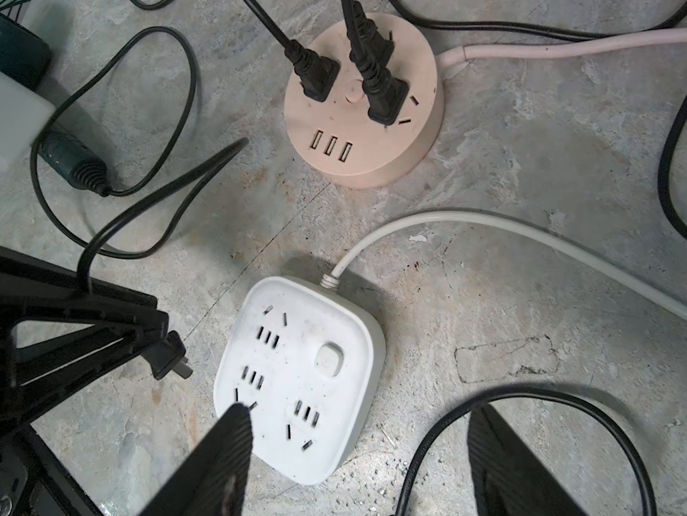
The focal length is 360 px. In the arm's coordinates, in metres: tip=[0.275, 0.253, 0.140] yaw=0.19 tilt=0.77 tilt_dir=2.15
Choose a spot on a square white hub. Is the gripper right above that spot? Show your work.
Square white hub: at (332, 326)
Going straight down, the gripper lands at: (431, 363)
Error right in the image ≈ -0.053 m
Error up in the image ≈ 0.019 m
Image right, in the arm's axes = (cos(yaw), sin(yaw)) = (cos(0.19), sin(0.19)) = (0.982, 0.189)
Image up, in the arm's axes = (-sin(yaw), cos(yaw)) = (-0.189, 0.982)
Move = error right × image right + error up × image up = -0.053 × (0.982, 0.189) + 0.019 × (-0.189, 0.982) = (-0.056, 0.009) m
Goal = tip + move = (0.275, 0.253) + (-0.056, 0.009) = (0.219, 0.262) m
Length of the move = √((-0.056)² + 0.009²) = 0.057 m
Lined up (within 0.02 m)? 0.057 ≥ 0.02, so no
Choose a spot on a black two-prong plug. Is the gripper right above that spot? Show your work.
Black two-prong plug: at (173, 362)
Going straight down, the gripper lands at: (431, 363)
Error right in the image ≈ -0.134 m
Error up in the image ≈ 0.000 m
Image right, in the arm's axes = (cos(yaw), sin(yaw)) = (cos(0.19), sin(0.19)) = (0.982, 0.189)
Image up, in the arm's axes = (-sin(yaw), cos(yaw)) = (-0.189, 0.982)
Move = error right × image right + error up × image up = -0.134 × (0.982, 0.189) + 0.000 × (-0.189, 0.982) = (-0.132, -0.025) m
Goal = tip + move = (0.275, 0.253) + (-0.132, -0.025) = (0.143, 0.228) m
Length of the move = √((-0.132)² + (-0.025)²) = 0.134 m
Lined up (within 0.02 m)? 0.134 ≥ 0.02, so no
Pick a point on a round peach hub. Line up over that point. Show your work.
Round peach hub: at (365, 149)
Going straight down, the gripper lands at: (431, 363)
Error right in the image ≈ -0.032 m
Error up in the image ≈ 0.121 m
Image right, in the arm's axes = (cos(yaw), sin(yaw)) = (cos(0.19), sin(0.19)) = (0.982, 0.189)
Image up, in the arm's axes = (-sin(yaw), cos(yaw)) = (-0.189, 0.982)
Move = error right × image right + error up × image up = -0.032 × (0.982, 0.189) + 0.121 × (-0.189, 0.982) = (-0.054, 0.113) m
Goal = tip + move = (0.275, 0.253) + (-0.054, 0.113) = (0.221, 0.366) m
Length of the move = √((-0.054)² + 0.113²) = 0.125 m
Lined up before the move (within 0.02 m)? 0.125 ≥ 0.02, so no
